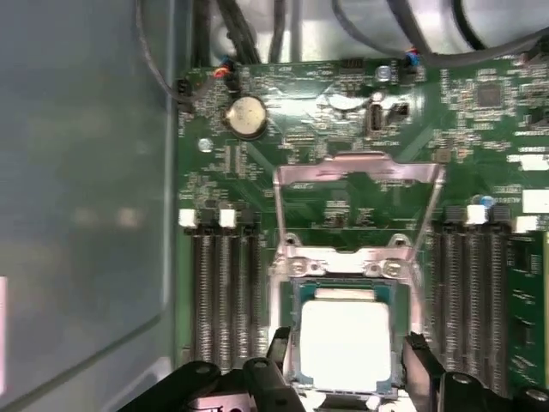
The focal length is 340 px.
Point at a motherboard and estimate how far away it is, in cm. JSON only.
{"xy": [378, 184], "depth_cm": 17.3}
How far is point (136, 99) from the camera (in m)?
0.150
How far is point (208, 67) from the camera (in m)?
0.187
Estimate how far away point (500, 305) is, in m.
0.159
